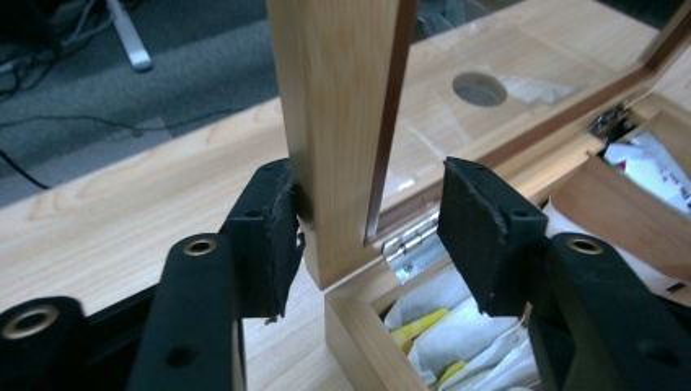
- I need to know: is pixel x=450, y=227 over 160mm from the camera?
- Nope
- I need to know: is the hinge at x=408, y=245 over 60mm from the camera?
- Yep
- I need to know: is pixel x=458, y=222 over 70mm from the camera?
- Yep
